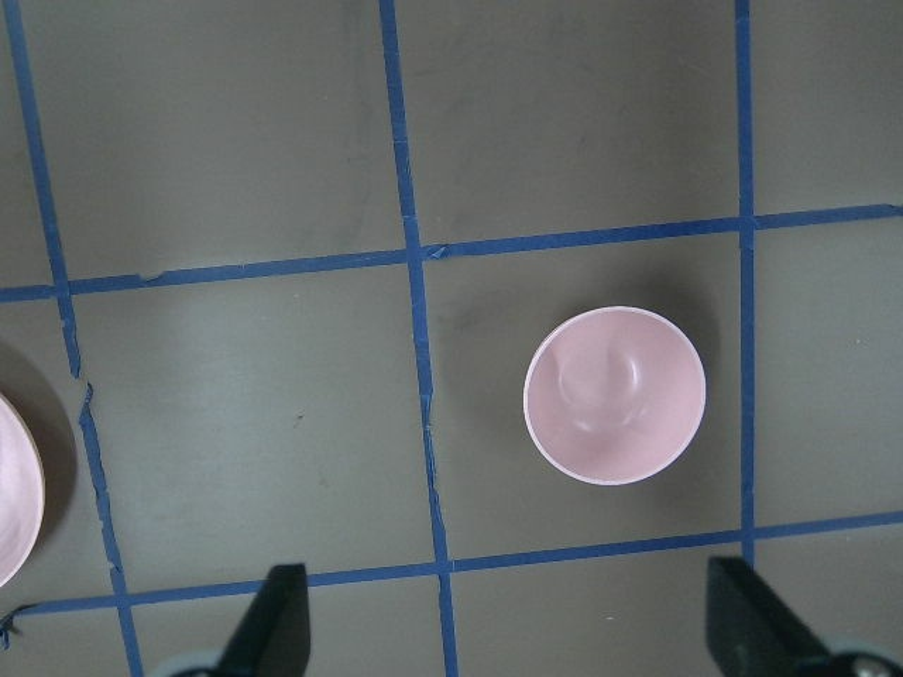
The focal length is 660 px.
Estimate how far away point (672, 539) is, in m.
0.504
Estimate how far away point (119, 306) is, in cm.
45.4
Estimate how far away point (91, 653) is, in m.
0.501
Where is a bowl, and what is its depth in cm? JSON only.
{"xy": [615, 380], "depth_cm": 47.3}
